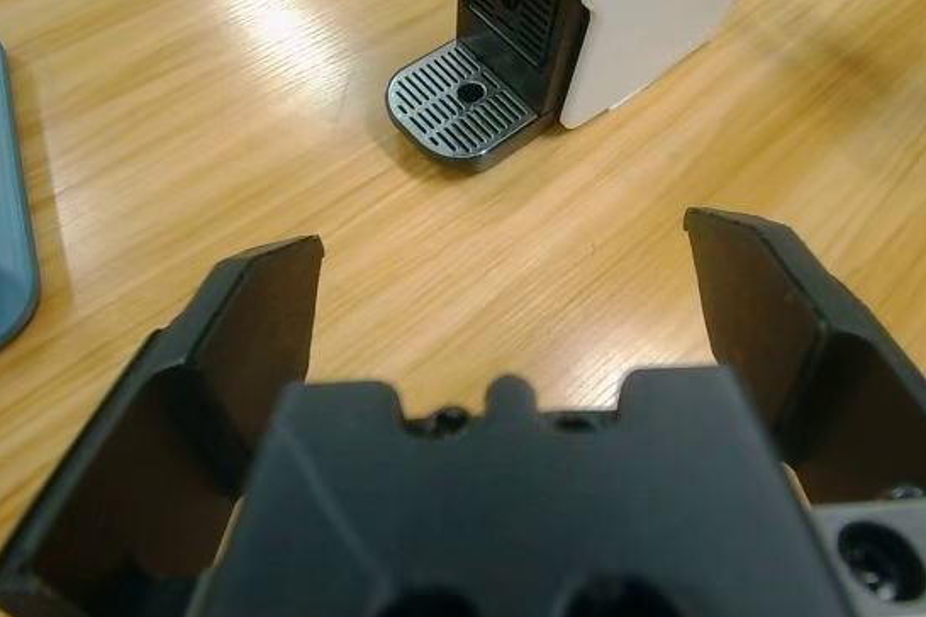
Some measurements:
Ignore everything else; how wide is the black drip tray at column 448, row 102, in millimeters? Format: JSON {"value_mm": 85}
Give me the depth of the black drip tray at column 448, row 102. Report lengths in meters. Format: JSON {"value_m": 0.320}
